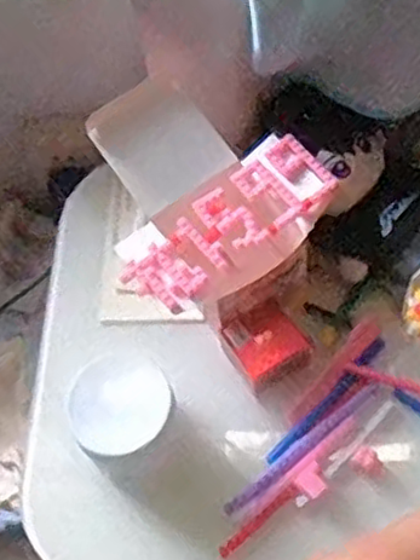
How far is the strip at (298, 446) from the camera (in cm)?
59.7
